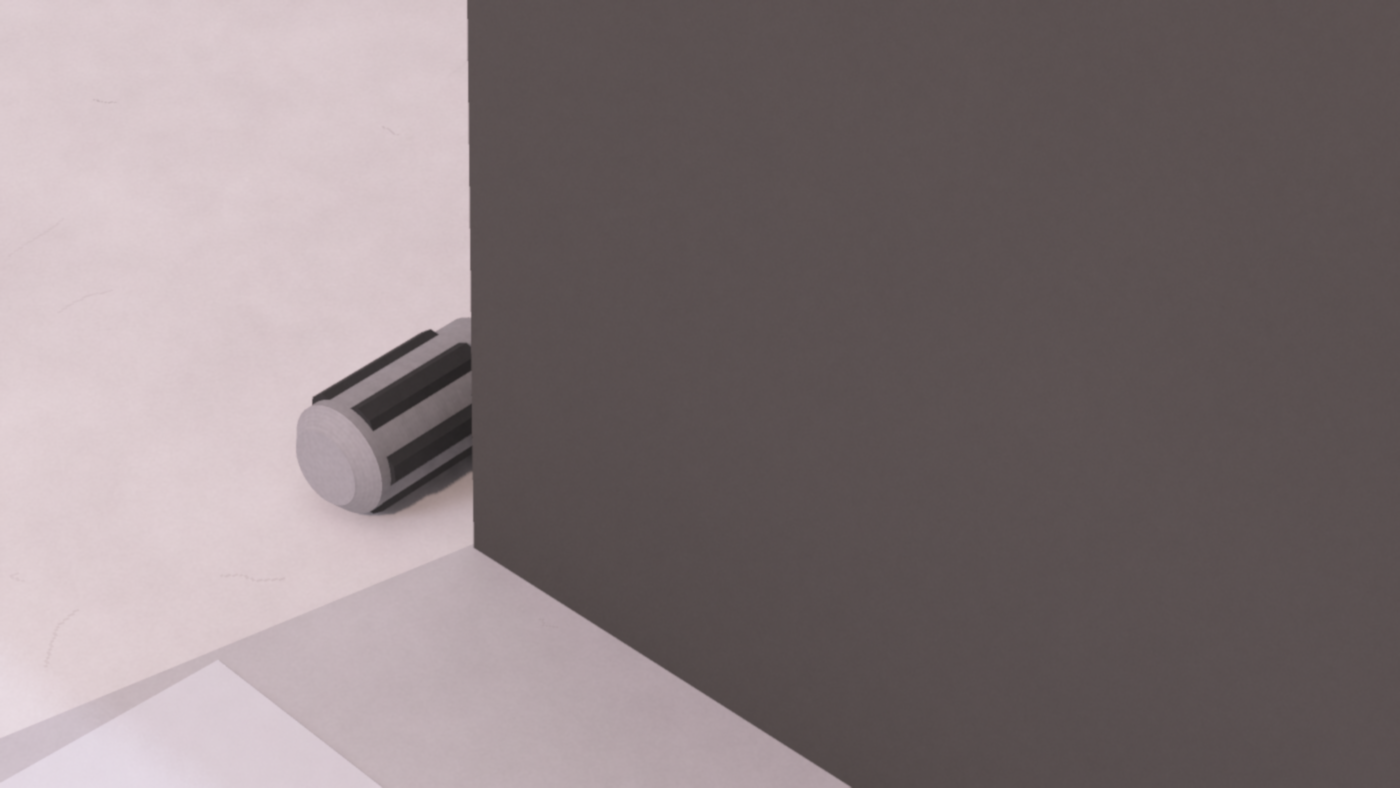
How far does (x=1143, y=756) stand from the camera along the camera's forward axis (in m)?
0.360

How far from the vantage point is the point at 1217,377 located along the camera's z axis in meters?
0.324

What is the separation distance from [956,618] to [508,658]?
8.2 cm

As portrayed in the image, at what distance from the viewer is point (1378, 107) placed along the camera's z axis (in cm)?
29.3

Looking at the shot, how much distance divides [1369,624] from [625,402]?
0.397ft

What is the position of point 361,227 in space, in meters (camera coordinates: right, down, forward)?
(-0.064, -0.031, 0.527)

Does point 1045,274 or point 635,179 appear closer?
point 1045,274

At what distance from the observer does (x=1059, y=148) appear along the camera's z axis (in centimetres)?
32.6

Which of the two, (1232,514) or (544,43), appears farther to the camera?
(544,43)

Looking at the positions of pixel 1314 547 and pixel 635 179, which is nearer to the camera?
pixel 1314 547

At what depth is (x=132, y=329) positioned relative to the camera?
19.55 inches

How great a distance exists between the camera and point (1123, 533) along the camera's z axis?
345 mm

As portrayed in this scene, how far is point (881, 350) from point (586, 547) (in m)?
0.081

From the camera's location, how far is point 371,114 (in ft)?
1.840

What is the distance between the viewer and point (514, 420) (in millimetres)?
424

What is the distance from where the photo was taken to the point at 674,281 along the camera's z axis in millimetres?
384

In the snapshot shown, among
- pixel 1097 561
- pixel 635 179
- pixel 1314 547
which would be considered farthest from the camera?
pixel 635 179

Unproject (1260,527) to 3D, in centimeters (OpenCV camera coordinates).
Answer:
(6.6, 1.6, 33.0)

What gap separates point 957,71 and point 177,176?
0.804ft

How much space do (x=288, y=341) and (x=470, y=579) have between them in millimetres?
77

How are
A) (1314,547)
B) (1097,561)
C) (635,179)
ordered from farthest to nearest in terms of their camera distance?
(635,179), (1097,561), (1314,547)

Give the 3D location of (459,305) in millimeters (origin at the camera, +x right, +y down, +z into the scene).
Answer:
(-44, -16, 507)
